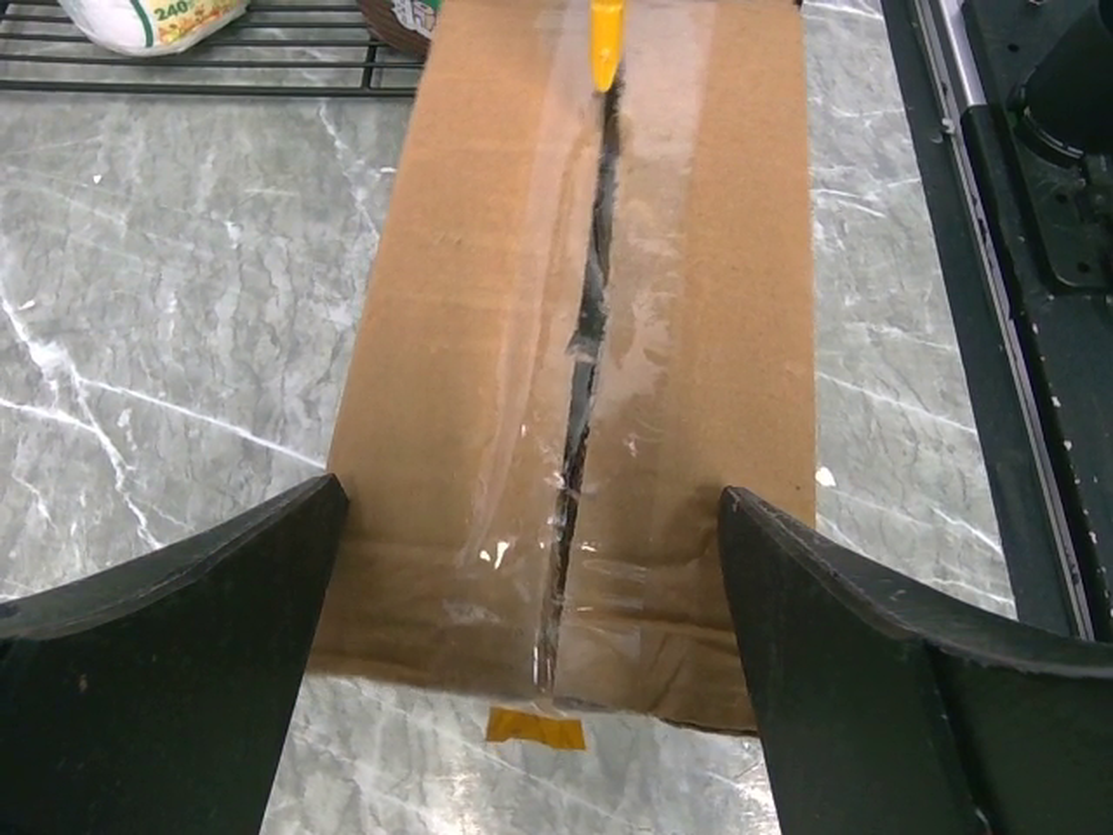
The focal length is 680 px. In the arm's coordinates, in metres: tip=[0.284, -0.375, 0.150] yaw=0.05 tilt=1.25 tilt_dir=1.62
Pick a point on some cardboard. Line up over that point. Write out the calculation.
Cardboard: at (446, 460)
Going straight down, the gripper lands at: (528, 506)
Error right in the image ≈ -0.019 m
Error up in the image ≈ 0.011 m
Image right, in the arm's axes = (cos(yaw), sin(yaw)) = (cos(0.05), sin(0.05)) = (0.999, 0.050)
Image up, in the arm's axes = (-sin(yaw), cos(yaw)) = (-0.050, 0.999)
Move = error right × image right + error up × image up = -0.019 × (0.999, 0.050) + 0.011 × (-0.050, 0.999) = (-0.020, 0.010) m
Target = tip + move = (0.284, -0.375) + (-0.020, 0.010) = (0.264, -0.365) m
Distance to move = √((-0.020)² + 0.010²) = 0.022 m
Lined up already (within 0.02 m)? 0.022 ≥ 0.02, so no
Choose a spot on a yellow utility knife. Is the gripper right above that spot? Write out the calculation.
Yellow utility knife: at (604, 56)
Going straight down, the gripper lands at: (528, 506)
Error right in the image ≈ 0.019 m
Error up in the image ≈ 0.110 m
Image right, in the arm's axes = (cos(yaw), sin(yaw)) = (cos(0.05), sin(0.05)) = (0.999, 0.050)
Image up, in the arm's axes = (-sin(yaw), cos(yaw)) = (-0.050, 0.999)
Move = error right × image right + error up × image up = 0.019 × (0.999, 0.050) + 0.110 × (-0.050, 0.999) = (0.013, 0.111) m
Target = tip + move = (0.284, -0.375) + (0.013, 0.111) = (0.297, -0.264) m
Distance to move = √(0.013² + 0.111²) = 0.112 m
Lined up (within 0.02 m)? 0.112 ≥ 0.02, so no
